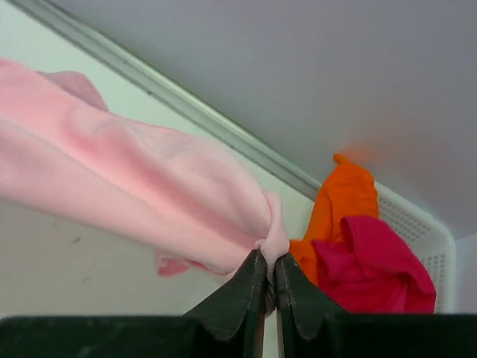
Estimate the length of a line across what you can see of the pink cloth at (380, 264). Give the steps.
Physical size ≈ 15.6 cm
Endpoints: (318, 264), (421, 264)
Size in pixels = 421 − 318 = 103 px
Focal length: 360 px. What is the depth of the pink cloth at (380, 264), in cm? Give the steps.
Depth = focal length × physical size ÷ size in pixels = 360 × 15.6 ÷ 103 = 54.5 cm
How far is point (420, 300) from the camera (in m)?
0.54
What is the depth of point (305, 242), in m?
0.54
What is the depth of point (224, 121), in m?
0.71
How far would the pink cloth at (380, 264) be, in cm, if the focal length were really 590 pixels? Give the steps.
Depth = focal length × physical size ÷ size in pixels = 590 × 15.6 ÷ 103 = 89.4 cm
